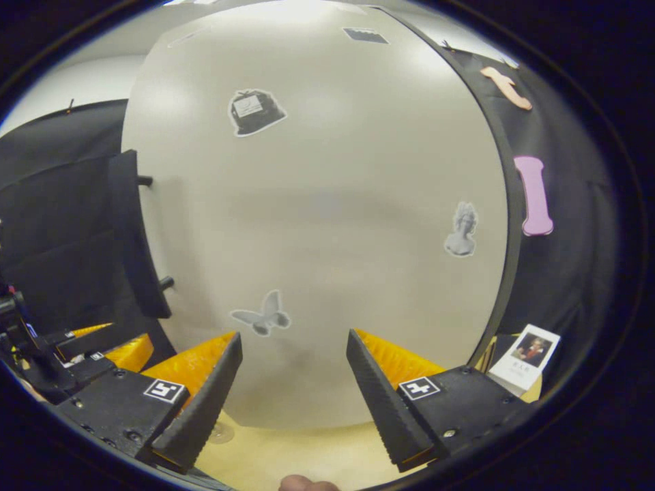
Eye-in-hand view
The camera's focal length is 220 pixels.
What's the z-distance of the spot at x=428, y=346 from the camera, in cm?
Approximately 21.3 centimeters.
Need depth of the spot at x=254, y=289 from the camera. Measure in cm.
Depth: 19.9 centimeters.
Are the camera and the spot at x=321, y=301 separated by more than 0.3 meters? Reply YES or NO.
NO.
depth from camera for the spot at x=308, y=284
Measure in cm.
Approximately 19.5 centimeters.
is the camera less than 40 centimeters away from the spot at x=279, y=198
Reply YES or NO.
YES.
